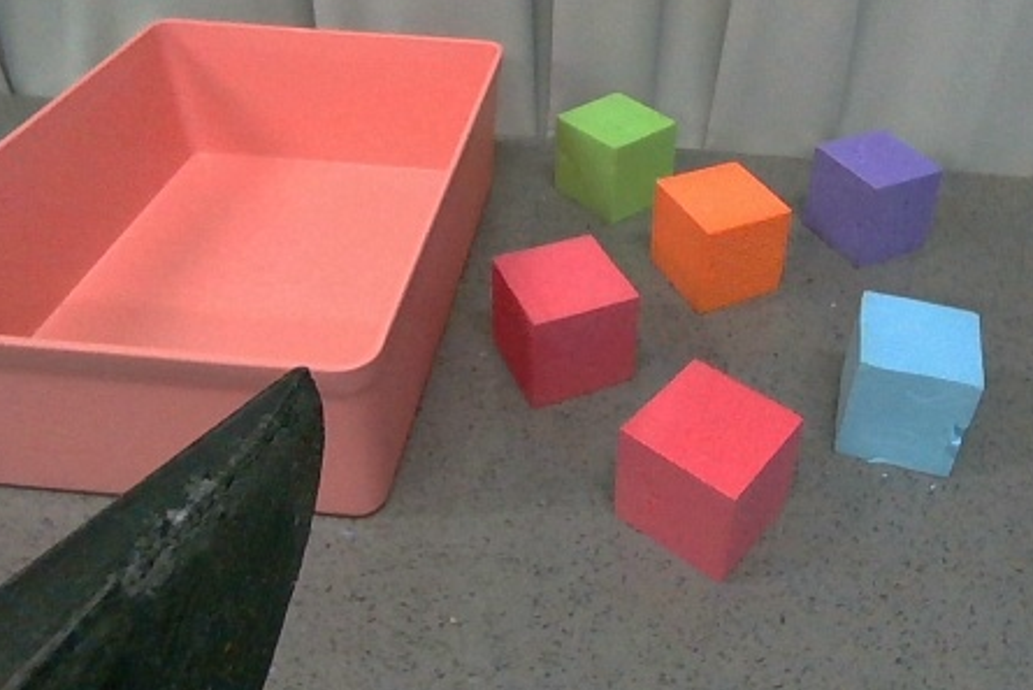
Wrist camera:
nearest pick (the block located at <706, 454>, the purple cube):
the block
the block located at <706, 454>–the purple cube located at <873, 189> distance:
10.1 inches
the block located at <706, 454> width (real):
3.2 inches
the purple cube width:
3.2 inches
